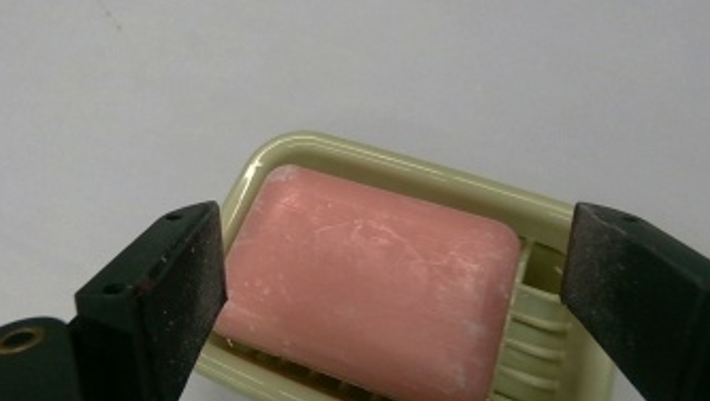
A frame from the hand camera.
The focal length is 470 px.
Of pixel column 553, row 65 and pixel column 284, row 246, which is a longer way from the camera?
Pixel column 553, row 65
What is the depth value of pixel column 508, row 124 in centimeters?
20 centimetres
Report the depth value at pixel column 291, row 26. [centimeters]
23 centimetres
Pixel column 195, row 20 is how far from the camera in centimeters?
24 centimetres
